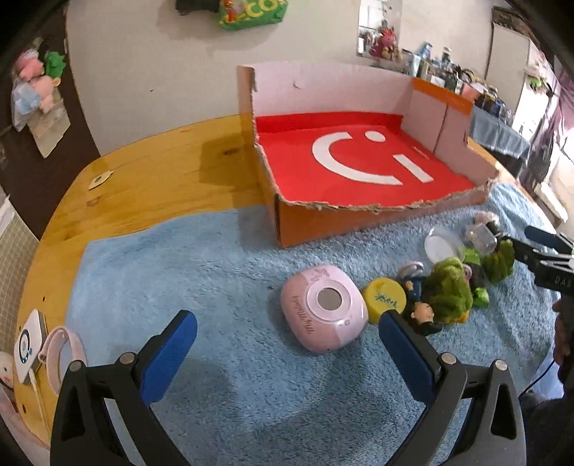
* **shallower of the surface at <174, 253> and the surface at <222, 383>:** the surface at <222, 383>
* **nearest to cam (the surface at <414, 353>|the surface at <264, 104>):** the surface at <414, 353>
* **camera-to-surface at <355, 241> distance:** 17.0 centimeters
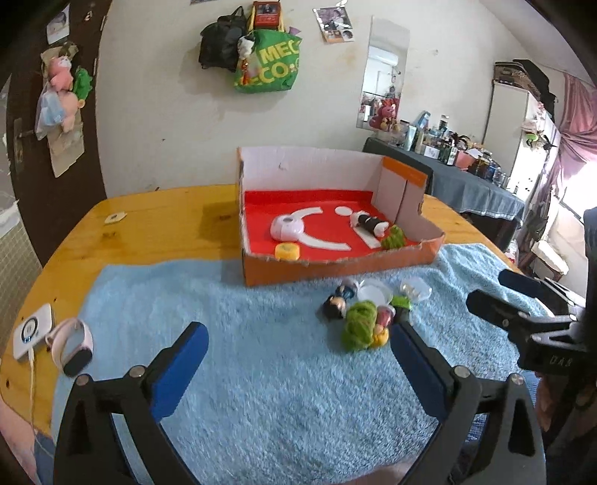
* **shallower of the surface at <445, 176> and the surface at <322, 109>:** the surface at <445, 176>
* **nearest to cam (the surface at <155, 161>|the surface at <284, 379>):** the surface at <284, 379>
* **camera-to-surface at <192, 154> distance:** 121.9 centimeters
